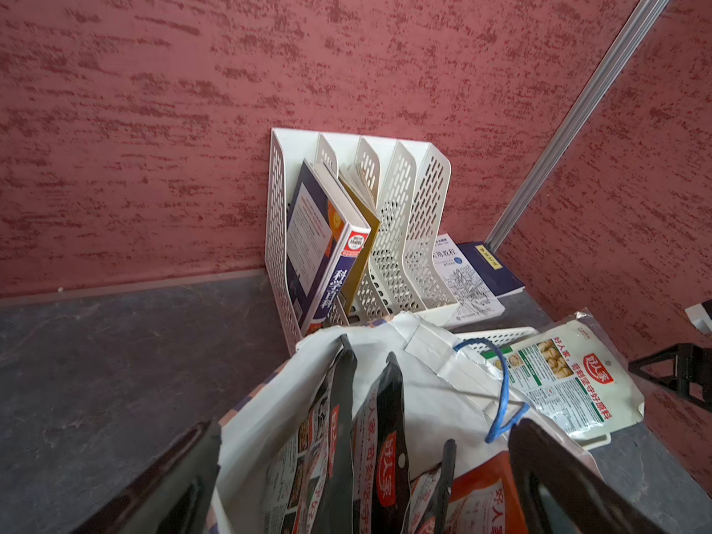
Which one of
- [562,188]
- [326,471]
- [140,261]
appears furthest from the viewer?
[562,188]

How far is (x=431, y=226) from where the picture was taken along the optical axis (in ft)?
2.069

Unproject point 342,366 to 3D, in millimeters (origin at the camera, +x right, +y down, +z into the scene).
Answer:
(-11, 80, 260)

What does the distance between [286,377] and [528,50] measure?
675 millimetres

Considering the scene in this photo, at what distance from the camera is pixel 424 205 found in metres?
0.641

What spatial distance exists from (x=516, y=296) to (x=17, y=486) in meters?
0.935

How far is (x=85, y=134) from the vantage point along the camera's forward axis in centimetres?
39.3

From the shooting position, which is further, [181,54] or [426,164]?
[426,164]

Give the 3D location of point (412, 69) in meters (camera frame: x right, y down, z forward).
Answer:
(0.095, -0.307, 0.492)

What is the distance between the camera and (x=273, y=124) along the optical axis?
1.548ft

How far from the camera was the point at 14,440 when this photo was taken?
1.212 feet

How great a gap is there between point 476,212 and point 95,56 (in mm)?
818

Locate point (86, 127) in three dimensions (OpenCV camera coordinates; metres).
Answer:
(-0.340, -0.165, 0.389)

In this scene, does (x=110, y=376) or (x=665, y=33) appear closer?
(x=110, y=376)

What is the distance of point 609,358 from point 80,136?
34.07 inches

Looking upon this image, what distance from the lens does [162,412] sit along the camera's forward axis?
42.3cm

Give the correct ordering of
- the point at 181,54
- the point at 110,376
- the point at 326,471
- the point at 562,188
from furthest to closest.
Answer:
1. the point at 562,188
2. the point at 110,376
3. the point at 181,54
4. the point at 326,471

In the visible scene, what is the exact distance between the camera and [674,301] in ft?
1.973

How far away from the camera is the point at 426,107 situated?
0.552 metres

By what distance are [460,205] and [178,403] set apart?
730 millimetres

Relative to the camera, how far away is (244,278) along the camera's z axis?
608 millimetres

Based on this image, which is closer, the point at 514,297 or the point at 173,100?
the point at 173,100

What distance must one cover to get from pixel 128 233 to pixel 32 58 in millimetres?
236
